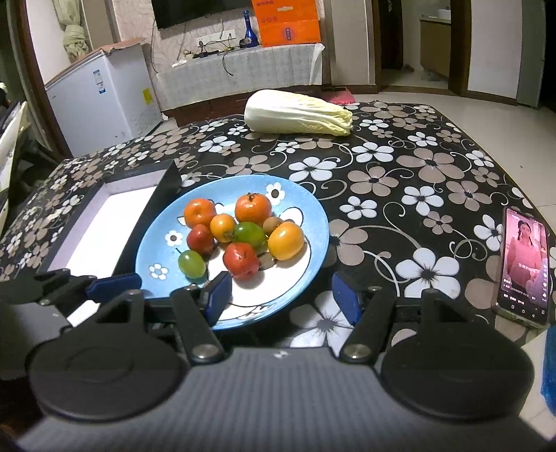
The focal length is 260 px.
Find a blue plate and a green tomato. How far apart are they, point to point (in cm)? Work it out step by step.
Blue plate: pixel (259, 297), depth ≈ 22.4 cm
Green tomato: pixel (191, 264), depth ≈ 23.9 cm
Gap in the image plane ≈ 7.3 cm
Depth gap = 23.9 - 22.4 = 1.5 cm
Total distance = √(gap in the image plane² + depth gap²) = √(7.3² + 1.5²) = 7.5 cm
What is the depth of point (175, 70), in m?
1.545
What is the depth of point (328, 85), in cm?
195.6
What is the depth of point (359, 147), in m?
0.410
